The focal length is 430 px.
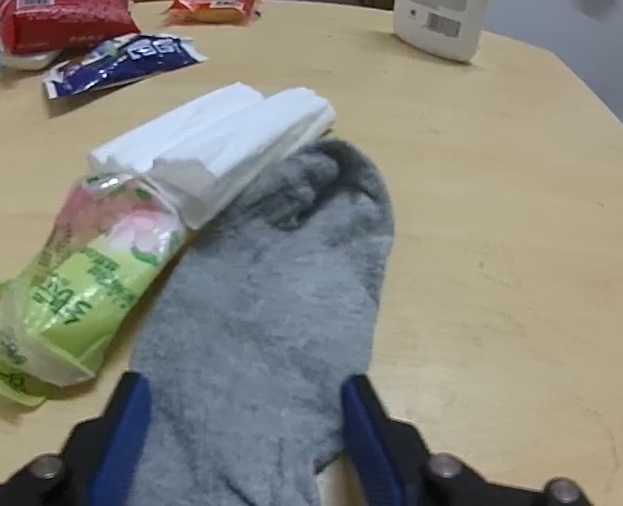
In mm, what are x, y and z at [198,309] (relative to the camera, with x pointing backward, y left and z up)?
(-133, 36, -18)

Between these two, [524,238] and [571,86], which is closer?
[524,238]

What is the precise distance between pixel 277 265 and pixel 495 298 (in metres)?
0.089

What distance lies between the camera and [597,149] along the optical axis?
0.896 feet

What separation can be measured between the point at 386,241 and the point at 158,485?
11.2 centimetres

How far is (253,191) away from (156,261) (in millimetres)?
44

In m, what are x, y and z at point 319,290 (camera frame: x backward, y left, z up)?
(-0.147, -0.003, -0.013)

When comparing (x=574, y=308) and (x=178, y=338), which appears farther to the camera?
(x=574, y=308)

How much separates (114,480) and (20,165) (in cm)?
18.8

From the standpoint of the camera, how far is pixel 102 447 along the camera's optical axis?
0.077m

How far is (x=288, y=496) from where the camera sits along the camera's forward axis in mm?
95

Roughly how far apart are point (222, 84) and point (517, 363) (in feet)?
0.750

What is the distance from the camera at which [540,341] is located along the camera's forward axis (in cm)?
15.2

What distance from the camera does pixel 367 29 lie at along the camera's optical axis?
359 millimetres

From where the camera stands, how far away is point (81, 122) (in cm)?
21.9

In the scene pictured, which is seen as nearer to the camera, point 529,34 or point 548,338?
point 548,338

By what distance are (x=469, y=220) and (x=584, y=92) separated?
0.309m

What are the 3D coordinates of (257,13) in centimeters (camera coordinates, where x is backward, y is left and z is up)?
(-35.7, 4.2, 22.4)

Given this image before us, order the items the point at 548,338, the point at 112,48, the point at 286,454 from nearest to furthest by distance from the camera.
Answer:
the point at 286,454 < the point at 548,338 < the point at 112,48

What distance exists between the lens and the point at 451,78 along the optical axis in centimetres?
30.5

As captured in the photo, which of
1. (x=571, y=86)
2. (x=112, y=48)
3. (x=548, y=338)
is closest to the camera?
(x=548, y=338)

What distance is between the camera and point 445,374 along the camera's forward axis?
0.454ft

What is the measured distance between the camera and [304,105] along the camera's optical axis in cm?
20.3
